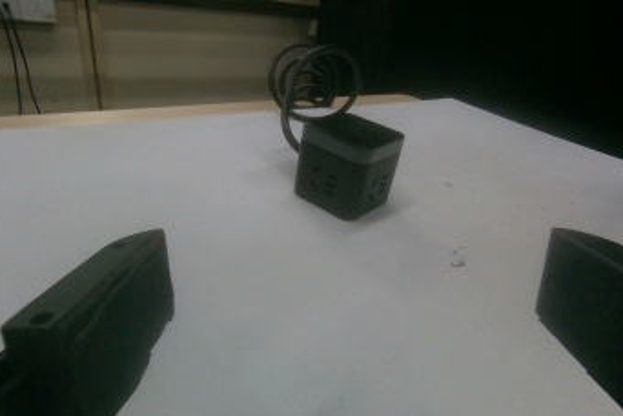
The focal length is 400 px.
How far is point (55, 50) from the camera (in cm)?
122.1
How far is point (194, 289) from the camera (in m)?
0.205
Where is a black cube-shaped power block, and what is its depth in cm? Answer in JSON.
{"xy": [350, 148], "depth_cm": 26.1}
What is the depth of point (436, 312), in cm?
22.0
